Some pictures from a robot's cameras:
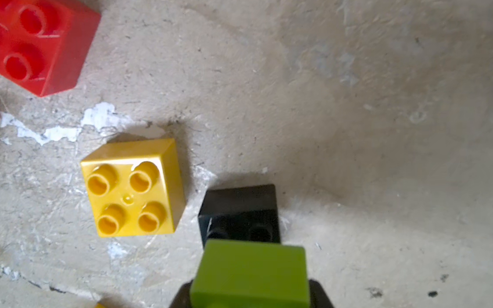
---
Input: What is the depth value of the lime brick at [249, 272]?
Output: 8.7 centimeters
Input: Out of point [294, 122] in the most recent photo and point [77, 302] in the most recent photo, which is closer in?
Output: Point [294, 122] in the most recent photo
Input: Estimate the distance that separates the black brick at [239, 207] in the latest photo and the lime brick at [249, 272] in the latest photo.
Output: 3.6 centimeters
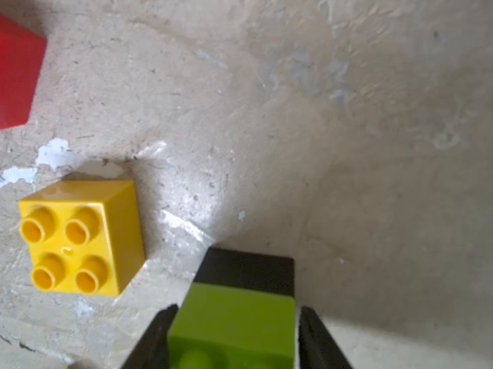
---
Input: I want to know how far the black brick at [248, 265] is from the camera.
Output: 10.7 centimeters
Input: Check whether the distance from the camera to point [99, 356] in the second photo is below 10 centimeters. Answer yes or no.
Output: No
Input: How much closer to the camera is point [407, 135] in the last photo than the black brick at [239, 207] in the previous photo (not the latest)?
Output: 2.7 centimeters
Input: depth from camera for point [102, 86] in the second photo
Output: 10.2 centimeters
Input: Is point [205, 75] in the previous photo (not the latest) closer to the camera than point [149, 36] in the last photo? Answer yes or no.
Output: No
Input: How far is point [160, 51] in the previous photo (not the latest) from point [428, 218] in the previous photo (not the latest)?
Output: 13.5 centimeters
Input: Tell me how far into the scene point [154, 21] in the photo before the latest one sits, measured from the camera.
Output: 11.2 centimeters
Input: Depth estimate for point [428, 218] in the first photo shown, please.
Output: 13.6 centimeters
